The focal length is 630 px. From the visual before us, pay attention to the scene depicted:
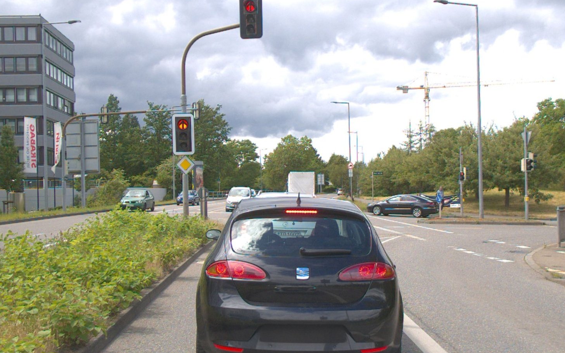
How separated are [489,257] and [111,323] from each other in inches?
431

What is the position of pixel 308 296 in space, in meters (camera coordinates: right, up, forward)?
(0.20, -0.86, 4.72)

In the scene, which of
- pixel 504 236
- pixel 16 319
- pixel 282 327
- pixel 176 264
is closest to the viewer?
pixel 282 327

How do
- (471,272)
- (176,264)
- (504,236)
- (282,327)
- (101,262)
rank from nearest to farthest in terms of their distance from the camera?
(282,327) < (101,262) < (176,264) < (471,272) < (504,236)

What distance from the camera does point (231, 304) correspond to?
191 inches

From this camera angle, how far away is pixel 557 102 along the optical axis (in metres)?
64.7

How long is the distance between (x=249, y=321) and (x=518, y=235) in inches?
734

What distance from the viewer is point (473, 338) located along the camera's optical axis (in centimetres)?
668

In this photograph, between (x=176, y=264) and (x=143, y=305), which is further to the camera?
(x=176, y=264)

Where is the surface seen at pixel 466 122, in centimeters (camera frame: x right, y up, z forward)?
(1634, 455, 5611)

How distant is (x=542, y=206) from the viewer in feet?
161

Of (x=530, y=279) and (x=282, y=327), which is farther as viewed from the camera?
(x=530, y=279)

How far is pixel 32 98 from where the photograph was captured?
7250 centimetres

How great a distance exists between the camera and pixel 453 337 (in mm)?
6764

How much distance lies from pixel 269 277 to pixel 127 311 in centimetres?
306

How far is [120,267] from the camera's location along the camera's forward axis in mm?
7604

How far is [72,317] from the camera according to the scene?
17.6 feet

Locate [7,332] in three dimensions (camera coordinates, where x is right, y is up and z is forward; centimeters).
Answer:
(-219, -118, 496)

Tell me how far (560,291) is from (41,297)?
771 centimetres

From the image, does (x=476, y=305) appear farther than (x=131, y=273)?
Yes

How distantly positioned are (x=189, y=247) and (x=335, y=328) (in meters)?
9.03

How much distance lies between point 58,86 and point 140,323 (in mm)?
75989

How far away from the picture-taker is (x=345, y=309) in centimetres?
473
